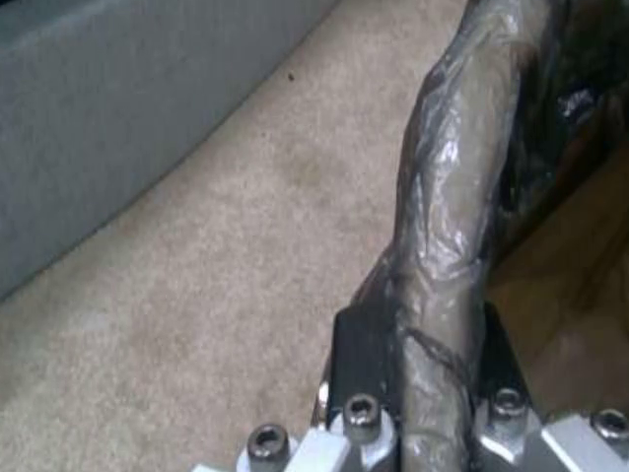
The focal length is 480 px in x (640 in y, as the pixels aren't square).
range to the point at column 67, row 256 = 56.3 centimetres
the point at column 99, row 139 distance from lens = 52.5 centimetres
farther item, the point at column 400, row 105 vs the point at column 148, row 348 = The point at column 400, row 105
estimated depth of the point at column 63, row 215 = 53.1 centimetres
the point at column 379, row 172 z distance from camera = 64.4 centimetres
